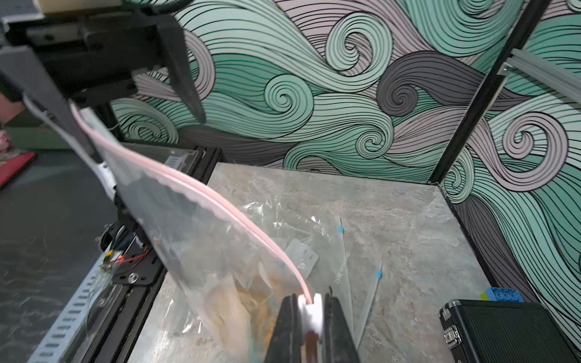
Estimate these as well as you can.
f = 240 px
Order the surface at (167, 43) and the surface at (205, 17) by distance to the camera: which is closest? Answer in a sentence.
For the surface at (167, 43) versus the surface at (205, 17), closer to the camera is the surface at (167, 43).

Order the surface at (96, 35) and the surface at (321, 118) by distance to the camera: which is closest? Answer in a sentence.
For the surface at (96, 35) versus the surface at (321, 118), closer to the camera is the surface at (96, 35).

Order the surface at (353, 347) and the surface at (286, 227) by distance to the camera: which is closest? Answer in a sentence.
For the surface at (353, 347) versus the surface at (286, 227), closer to the camera is the surface at (353, 347).

